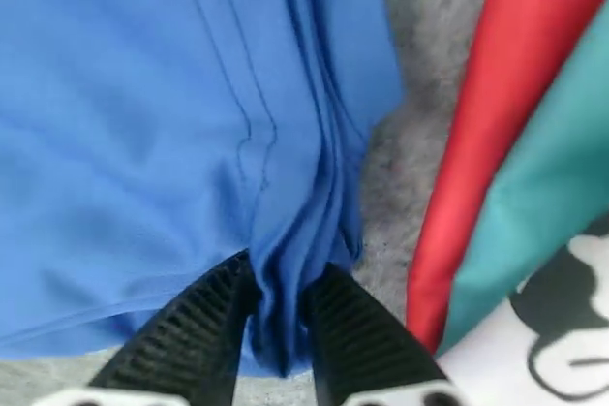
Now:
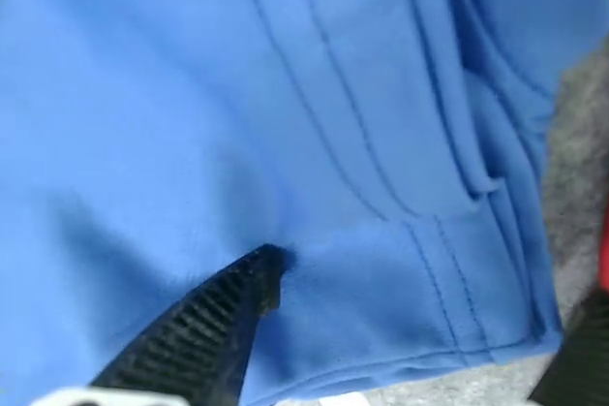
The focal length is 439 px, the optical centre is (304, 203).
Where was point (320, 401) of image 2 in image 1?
hidden
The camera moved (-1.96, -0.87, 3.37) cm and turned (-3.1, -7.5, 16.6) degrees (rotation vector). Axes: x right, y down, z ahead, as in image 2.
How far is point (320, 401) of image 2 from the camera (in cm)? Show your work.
In image 1: hidden, so can't triangulate
Depth by eye ≈ 16.8 cm
